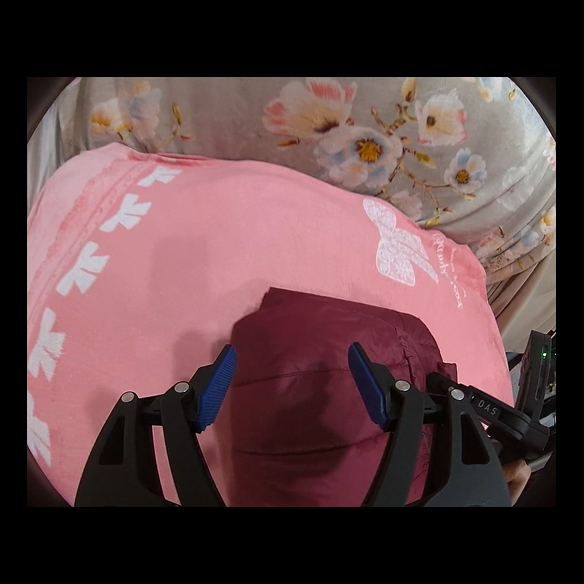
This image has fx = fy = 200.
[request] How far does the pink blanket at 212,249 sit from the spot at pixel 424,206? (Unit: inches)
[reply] 24.0 in
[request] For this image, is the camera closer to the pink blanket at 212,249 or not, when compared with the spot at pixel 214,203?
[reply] yes
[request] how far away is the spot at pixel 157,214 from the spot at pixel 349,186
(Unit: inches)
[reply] 19.1 in
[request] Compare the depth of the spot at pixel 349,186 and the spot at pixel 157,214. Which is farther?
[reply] the spot at pixel 349,186
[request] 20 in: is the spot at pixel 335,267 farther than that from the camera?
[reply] no
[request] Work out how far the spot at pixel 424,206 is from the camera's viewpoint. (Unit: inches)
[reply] 19.6 in
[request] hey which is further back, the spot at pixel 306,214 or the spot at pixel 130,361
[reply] the spot at pixel 306,214
